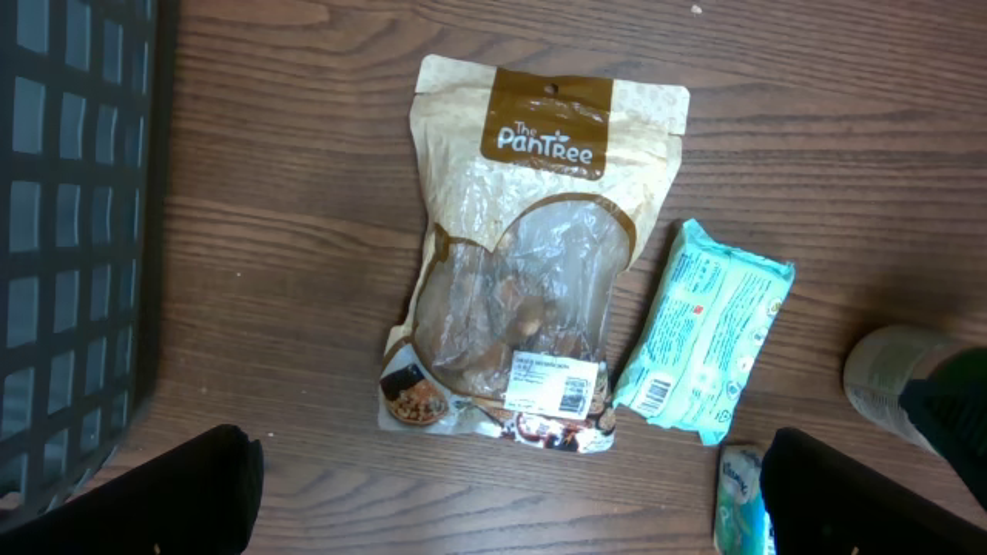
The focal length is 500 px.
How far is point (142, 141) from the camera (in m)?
0.254
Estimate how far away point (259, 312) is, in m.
0.312
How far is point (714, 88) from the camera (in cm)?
30.6
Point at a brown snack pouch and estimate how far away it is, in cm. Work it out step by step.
Position in the image: (549, 151)
Opposite edges: (507, 436), (553, 77)
Size in pixels = √((553 − 507)² + (436 − 77)²) = 362 px
Physical size ≈ 21.4 cm
Depth = focal length × physical size / size in pixels = 500 × 21.4 / 362 = 29.6 cm
